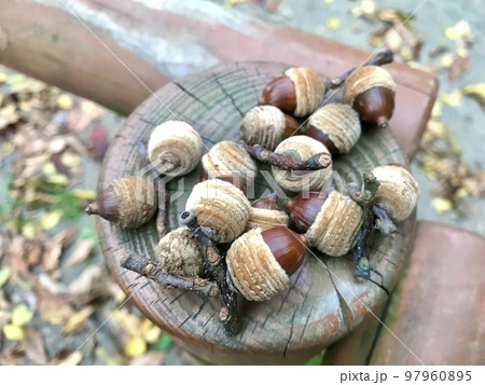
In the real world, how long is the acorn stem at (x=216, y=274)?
0.033 meters
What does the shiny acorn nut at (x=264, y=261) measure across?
0.018 meters
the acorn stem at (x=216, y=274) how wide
0.004 meters
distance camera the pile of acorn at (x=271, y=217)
0.219 meters
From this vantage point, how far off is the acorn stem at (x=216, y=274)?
0.204 meters
